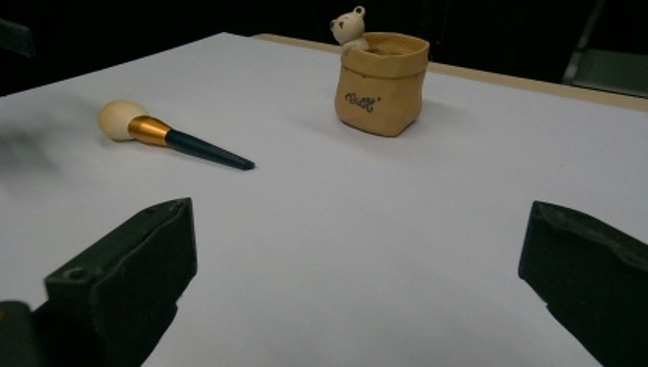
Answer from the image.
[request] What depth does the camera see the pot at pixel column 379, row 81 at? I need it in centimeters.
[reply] In camera coordinates, the pot at pixel column 379, row 81 has a depth of 28.6 centimetres.
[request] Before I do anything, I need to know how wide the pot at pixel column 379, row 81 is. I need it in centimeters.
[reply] The real-world width of the pot at pixel column 379, row 81 is close to 7.6 centimetres.
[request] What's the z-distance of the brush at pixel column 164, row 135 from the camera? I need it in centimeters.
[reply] From where the picture was taken, the brush at pixel column 164, row 135 is about 31.6 centimetres away.
